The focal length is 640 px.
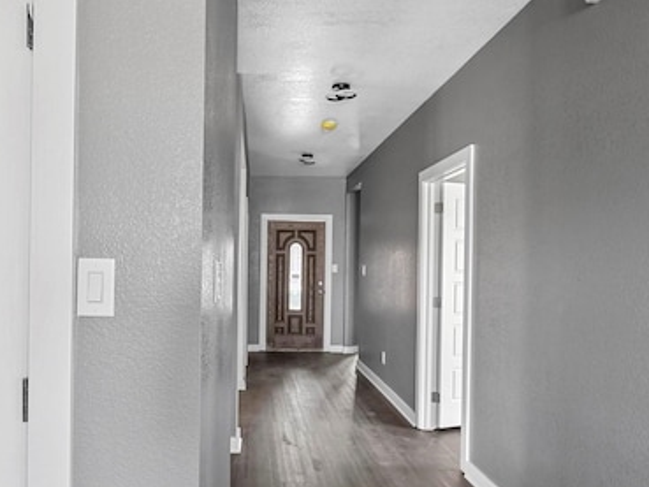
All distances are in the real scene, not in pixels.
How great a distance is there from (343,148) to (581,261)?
4.58 metres

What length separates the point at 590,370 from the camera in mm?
2597

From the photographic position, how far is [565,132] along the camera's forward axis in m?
2.85

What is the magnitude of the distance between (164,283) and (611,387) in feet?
6.01

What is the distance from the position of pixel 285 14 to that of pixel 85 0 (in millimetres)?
2079

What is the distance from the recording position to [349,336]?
935cm

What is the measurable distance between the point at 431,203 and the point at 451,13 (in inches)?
77.9

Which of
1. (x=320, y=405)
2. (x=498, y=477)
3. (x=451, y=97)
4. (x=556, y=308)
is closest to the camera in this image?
(x=556, y=308)

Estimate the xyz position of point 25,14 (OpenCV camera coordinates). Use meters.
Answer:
(-0.64, -0.49, 1.32)

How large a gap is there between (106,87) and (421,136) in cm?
409

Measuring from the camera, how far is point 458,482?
3.84 metres

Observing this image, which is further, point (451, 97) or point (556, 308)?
point (451, 97)

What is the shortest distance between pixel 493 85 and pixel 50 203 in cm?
293

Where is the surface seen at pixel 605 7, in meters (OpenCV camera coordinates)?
(1.04, -0.88, 2.55)

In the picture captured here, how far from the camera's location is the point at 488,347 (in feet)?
12.0

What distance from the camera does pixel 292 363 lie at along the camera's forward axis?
816 centimetres

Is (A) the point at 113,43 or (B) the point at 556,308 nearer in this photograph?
(A) the point at 113,43

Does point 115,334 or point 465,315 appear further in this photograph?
point 465,315

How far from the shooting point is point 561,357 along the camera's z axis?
2.81 m

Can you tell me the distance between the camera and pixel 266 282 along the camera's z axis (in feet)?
30.0

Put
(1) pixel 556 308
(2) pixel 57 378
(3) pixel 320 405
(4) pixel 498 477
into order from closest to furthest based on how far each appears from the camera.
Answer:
(2) pixel 57 378 < (1) pixel 556 308 < (4) pixel 498 477 < (3) pixel 320 405

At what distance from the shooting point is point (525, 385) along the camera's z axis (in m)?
3.15

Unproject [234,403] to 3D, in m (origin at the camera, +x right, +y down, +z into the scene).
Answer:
(-0.55, 0.98, 3.84)
